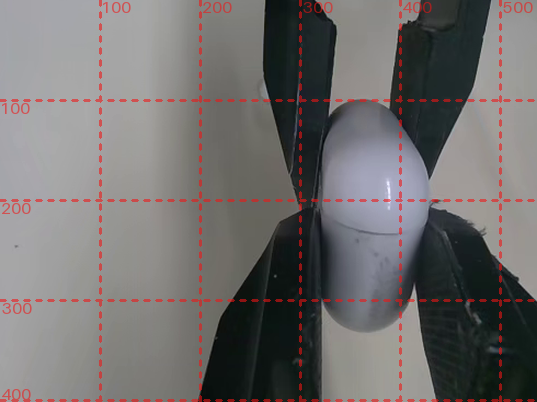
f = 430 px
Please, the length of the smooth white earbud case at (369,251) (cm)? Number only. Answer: 4.7
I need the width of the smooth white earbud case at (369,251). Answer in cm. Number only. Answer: 1.9
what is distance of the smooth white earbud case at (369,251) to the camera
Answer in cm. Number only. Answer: 7.5
